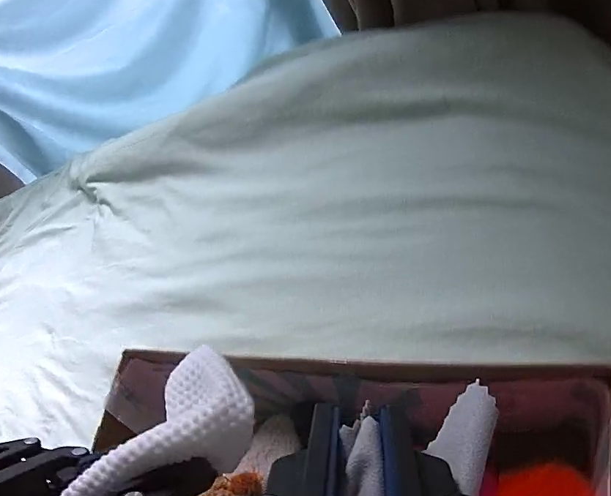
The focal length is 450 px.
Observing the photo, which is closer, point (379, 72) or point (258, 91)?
point (379, 72)

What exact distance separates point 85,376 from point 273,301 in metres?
0.259

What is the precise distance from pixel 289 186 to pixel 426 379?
1.043 ft

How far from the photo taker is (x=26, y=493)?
138mm

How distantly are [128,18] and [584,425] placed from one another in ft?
3.386

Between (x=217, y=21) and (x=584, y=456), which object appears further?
(x=217, y=21)

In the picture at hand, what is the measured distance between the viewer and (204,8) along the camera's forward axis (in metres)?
0.812

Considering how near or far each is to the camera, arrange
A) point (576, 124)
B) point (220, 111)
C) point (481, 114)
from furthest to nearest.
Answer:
point (220, 111)
point (481, 114)
point (576, 124)

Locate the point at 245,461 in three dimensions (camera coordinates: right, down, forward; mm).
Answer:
(-40, 132, 258)

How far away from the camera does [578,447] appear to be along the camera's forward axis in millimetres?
208

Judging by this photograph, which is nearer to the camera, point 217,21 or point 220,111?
point 220,111

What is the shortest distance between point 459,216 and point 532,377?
0.676 feet

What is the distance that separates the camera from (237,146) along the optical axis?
56.3 centimetres

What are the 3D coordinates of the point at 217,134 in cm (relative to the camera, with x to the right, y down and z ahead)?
(-11.7, -15.1, 57.9)

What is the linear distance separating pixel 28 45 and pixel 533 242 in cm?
116.0

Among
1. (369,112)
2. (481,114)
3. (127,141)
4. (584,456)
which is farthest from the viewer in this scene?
(127,141)

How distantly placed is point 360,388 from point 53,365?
1.525 ft

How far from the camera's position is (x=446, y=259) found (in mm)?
347

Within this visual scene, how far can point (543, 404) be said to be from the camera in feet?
0.636

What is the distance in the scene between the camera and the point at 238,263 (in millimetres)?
449

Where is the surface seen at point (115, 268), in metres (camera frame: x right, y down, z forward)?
(-0.252, 0.021, 0.559)

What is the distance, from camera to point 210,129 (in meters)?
0.586

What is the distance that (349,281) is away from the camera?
1.235 feet
